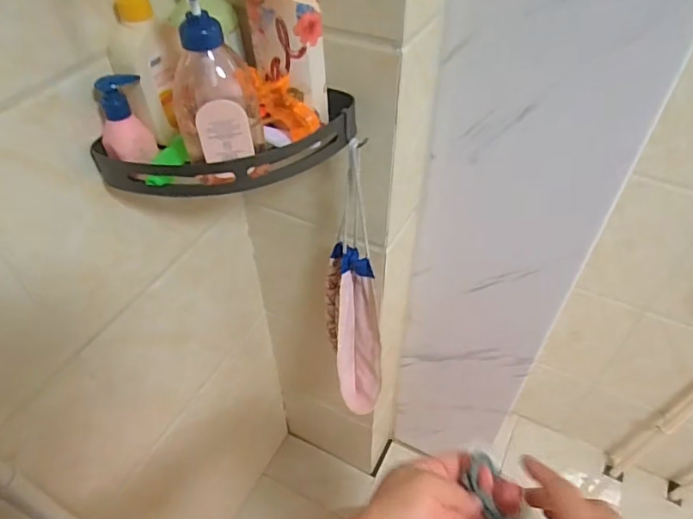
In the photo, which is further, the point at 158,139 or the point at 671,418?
the point at 671,418

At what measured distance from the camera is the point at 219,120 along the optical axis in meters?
0.469

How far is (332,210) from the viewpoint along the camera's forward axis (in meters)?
0.722

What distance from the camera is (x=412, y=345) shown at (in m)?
1.069

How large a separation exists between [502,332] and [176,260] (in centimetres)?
58.9

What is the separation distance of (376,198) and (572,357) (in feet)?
2.594

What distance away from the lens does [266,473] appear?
1.373m

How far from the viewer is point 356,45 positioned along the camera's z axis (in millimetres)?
534

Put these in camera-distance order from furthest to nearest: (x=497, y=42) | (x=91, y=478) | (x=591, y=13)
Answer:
(x=91, y=478), (x=497, y=42), (x=591, y=13)

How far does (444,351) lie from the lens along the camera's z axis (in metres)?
1.041

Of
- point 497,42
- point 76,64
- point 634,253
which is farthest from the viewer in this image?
point 634,253

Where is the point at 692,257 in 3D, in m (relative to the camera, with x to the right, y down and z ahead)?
(0.625, -0.004, 0.901)

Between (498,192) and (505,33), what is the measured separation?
0.220 meters

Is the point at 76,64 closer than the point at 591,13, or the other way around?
the point at 76,64

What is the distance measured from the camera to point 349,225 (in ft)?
2.182

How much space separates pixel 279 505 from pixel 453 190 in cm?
102.3

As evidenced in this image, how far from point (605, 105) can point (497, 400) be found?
0.677 metres

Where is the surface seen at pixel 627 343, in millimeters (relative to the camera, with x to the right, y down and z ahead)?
(620, 185, 1103)

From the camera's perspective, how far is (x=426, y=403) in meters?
1.204

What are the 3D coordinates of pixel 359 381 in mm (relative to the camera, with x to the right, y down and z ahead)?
(23, 208, 846)

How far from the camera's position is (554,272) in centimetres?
77.6

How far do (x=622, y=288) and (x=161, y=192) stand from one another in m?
0.891

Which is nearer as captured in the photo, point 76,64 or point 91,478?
point 76,64
